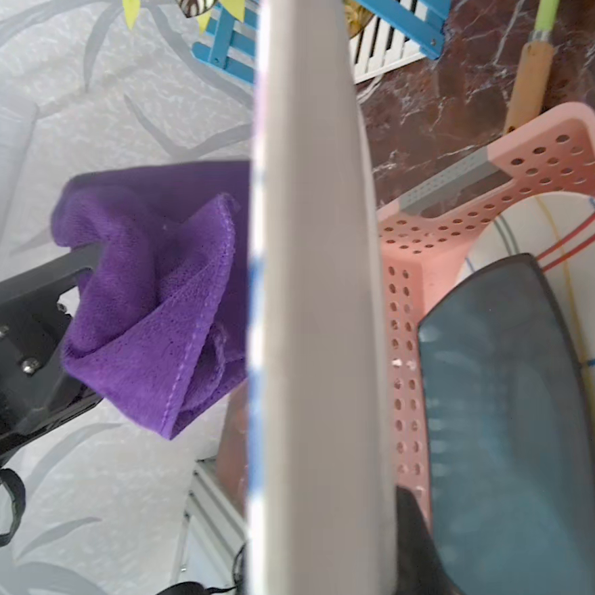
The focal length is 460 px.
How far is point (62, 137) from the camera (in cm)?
62.0
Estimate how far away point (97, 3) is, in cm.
63.7
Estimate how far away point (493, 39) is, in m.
0.411
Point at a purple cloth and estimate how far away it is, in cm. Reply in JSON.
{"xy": [154, 344], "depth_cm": 18.2}
